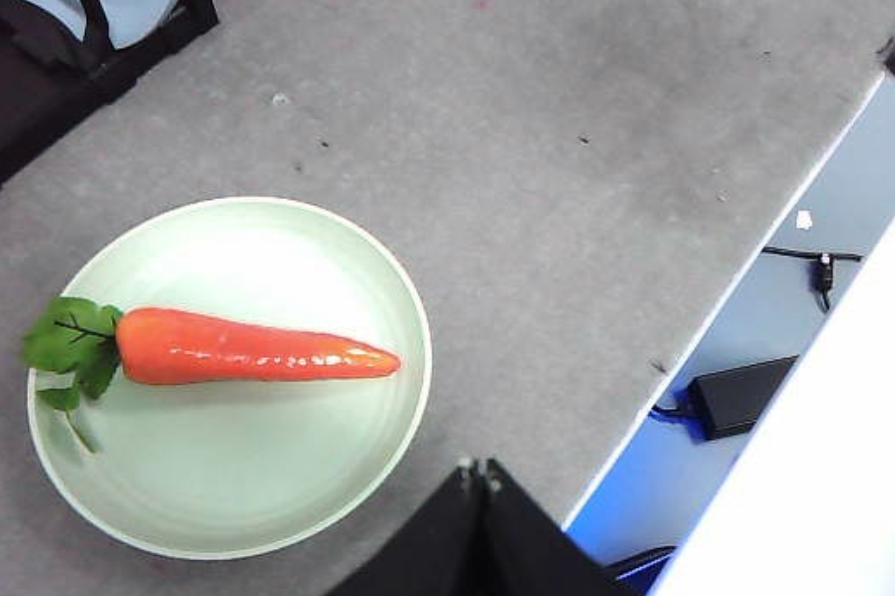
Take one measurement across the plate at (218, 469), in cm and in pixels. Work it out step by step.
Physical size ≈ 19.7 cm
Edges: (161, 553), (303, 204)
Size in the image = √((303 - 161)² + (553 - 204)²) = 377 px
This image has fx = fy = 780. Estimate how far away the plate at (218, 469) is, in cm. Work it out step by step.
Depth = focal length × physical size / size in the image = 780 × 19.7 / 377 = 40.8 cm
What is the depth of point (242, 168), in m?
0.49
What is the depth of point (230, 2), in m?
0.55
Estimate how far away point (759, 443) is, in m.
0.41
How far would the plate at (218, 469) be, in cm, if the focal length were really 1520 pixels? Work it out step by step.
Depth = focal length × physical size / size in the image = 1520 × 19.7 / 377 = 79.4 cm
